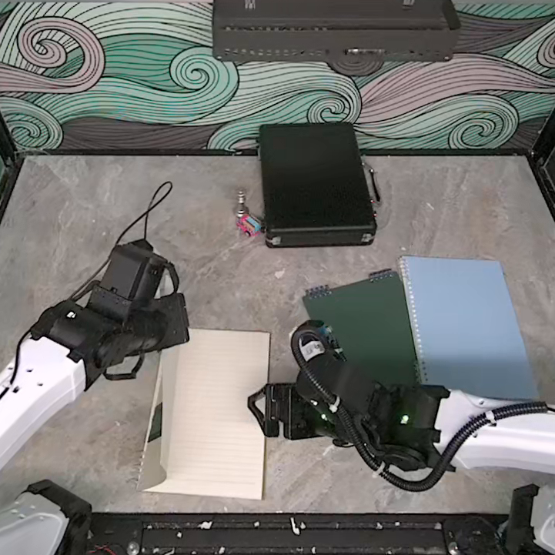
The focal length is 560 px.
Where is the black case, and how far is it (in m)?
(313, 178), 1.118 m
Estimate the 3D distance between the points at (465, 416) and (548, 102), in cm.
85.8
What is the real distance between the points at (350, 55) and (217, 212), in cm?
41.3
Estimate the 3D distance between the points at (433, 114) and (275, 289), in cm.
53.4
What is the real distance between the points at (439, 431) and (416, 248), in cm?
55.4
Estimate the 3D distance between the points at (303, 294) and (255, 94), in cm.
42.6
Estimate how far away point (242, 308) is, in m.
0.997
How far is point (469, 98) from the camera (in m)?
1.173
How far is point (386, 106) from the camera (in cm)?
119.7
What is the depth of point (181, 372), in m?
0.894
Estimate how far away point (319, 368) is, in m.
0.631
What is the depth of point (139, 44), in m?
1.082
